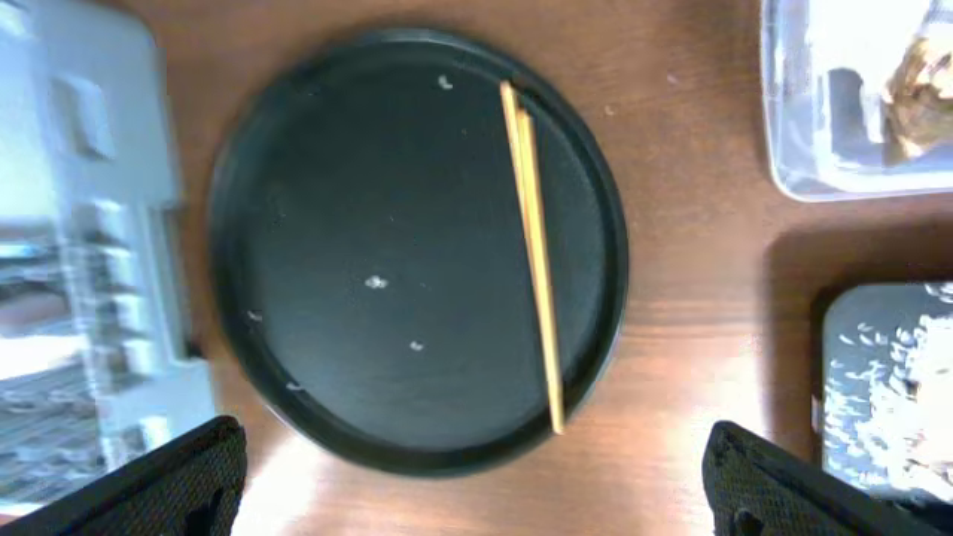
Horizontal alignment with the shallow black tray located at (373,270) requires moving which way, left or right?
left
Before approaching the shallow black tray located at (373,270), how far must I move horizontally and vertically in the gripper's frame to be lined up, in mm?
left: 87 mm, down: 104 mm
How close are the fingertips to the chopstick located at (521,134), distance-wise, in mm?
301 mm
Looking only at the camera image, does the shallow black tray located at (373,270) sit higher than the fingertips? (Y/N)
Y
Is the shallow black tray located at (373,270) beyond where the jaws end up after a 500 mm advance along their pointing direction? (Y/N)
N
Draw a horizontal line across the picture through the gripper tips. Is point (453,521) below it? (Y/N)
Y
